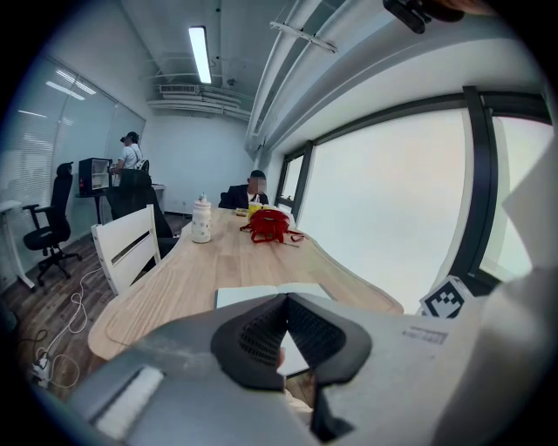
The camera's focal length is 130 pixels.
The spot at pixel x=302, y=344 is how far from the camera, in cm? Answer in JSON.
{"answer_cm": 7.9}
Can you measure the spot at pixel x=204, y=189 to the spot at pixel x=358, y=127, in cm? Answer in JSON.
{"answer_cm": 323.7}
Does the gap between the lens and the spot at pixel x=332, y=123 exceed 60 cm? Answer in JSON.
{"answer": true}
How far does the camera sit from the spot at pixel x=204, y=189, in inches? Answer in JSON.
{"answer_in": 113.2}
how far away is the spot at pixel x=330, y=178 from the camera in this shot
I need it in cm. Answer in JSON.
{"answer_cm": 126.6}
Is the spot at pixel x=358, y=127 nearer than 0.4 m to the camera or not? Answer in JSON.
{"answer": false}
